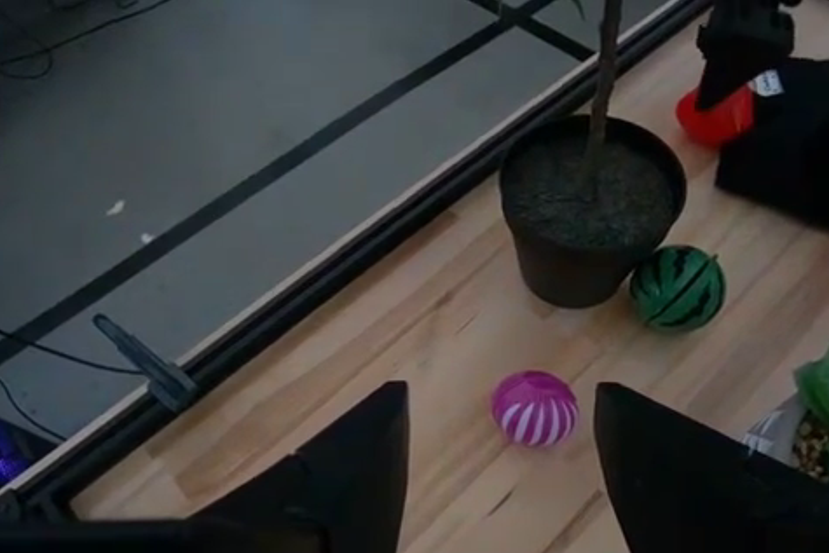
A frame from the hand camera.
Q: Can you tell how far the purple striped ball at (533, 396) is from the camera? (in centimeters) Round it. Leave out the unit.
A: 35
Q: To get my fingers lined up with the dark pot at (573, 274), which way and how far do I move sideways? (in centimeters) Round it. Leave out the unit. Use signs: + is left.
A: -7
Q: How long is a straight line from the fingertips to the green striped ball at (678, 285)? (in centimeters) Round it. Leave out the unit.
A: 30
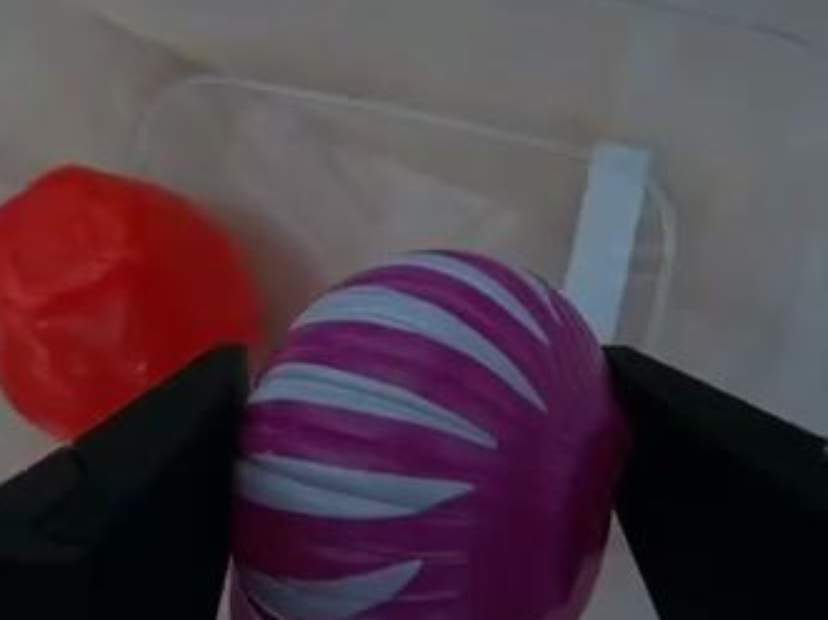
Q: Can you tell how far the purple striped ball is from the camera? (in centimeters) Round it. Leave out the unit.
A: 8
